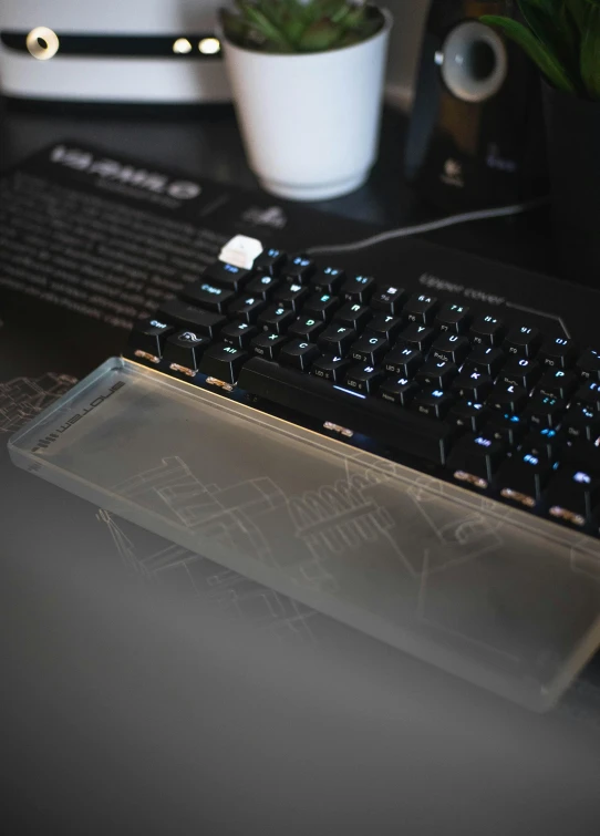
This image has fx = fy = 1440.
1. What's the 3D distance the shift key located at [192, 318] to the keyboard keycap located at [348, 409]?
Somewhere around 116 millimetres.
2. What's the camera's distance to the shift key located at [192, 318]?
813 millimetres, roughly.
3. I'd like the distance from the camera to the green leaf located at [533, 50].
823 millimetres, roughly.
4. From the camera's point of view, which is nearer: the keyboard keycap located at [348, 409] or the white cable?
The keyboard keycap sits closer.
